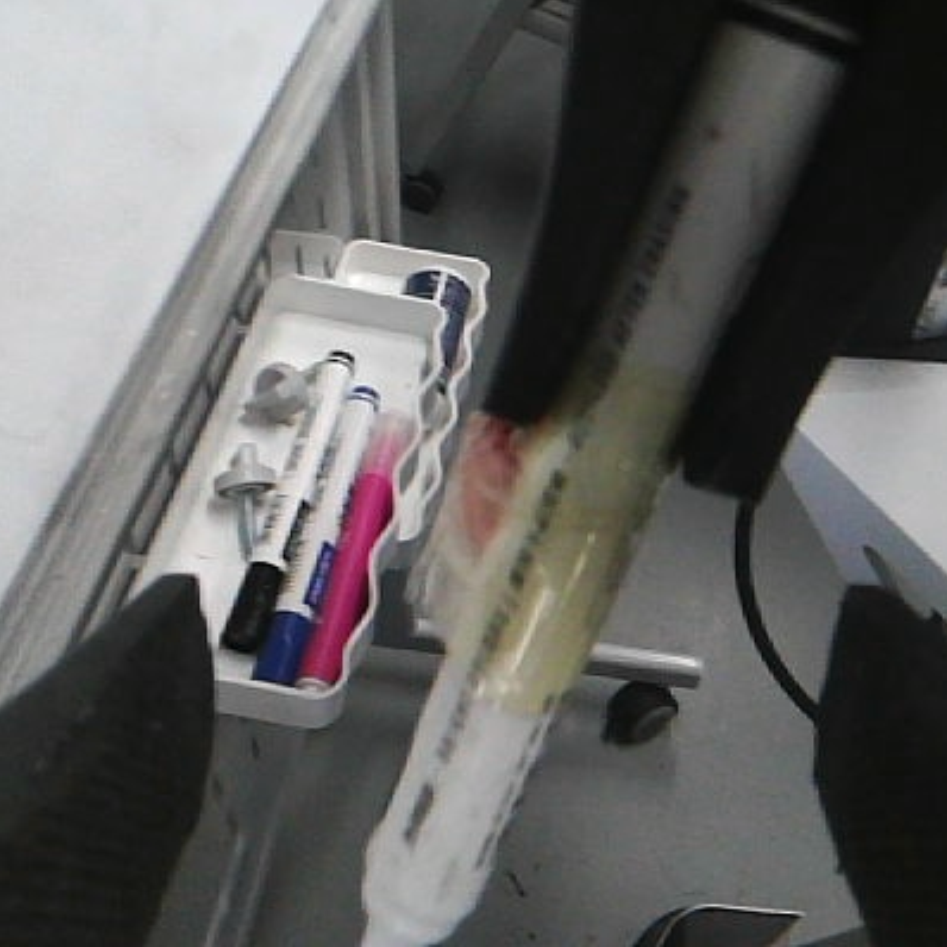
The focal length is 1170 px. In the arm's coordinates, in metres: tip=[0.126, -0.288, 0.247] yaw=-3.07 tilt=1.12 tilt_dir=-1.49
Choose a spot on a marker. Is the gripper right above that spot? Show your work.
Marker: at (536, 665)
Spot straight below the gripper: (515, 810)
Error right in the picture ≈ 0.002 m
Error up in the picture ≈ 0.011 m
Picture right, in the arm's axes = (cos(yaw), sin(yaw)) = (cos(-3.07), sin(-3.07)) = (-0.997, -0.072)
Picture up, in the arm's axes = (-sin(yaw), cos(yaw)) = (0.072, -0.997)
Move = error right × picture right + error up × picture up = 0.002 × (-0.997, -0.072) + 0.011 × (0.072, -0.997) = (-0.001, -0.011) m
Target = tip + move = (0.126, -0.288) + (-0.001, -0.011) = (0.125, -0.299) m
Distance to move = √((-0.001)² + (-0.011)²) = 0.011 m
Lined up (within 0.02 m)? 0.011 < 0.02, so yes
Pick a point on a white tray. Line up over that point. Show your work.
White tray: at (305, 703)
Spot straight below the gripper: (515, 810)
Error right in the picture ≈ -0.071 m
Error up in the picture ≈ 0.133 m
Picture right, in the arm's axes = (cos(yaw), sin(yaw)) = (cos(-3.07), sin(-3.07)) = (-0.997, -0.072)
Picture up, in the arm's axes = (-sin(yaw), cos(yaw)) = (0.072, -0.997)
Move = error right × picture right + error up × picture up = -0.071 × (-0.997, -0.072) + 0.133 × (0.072, -0.997) = (0.080, -0.127) m
Target = tip + move = (0.126, -0.288) + (0.080, -0.127) = (0.206, -0.415) m
Distance to move = √(0.080² + (-0.127)²) = 0.150 m
Lined up already (within 0.02 m)? 0.150 ≥ 0.02, so no
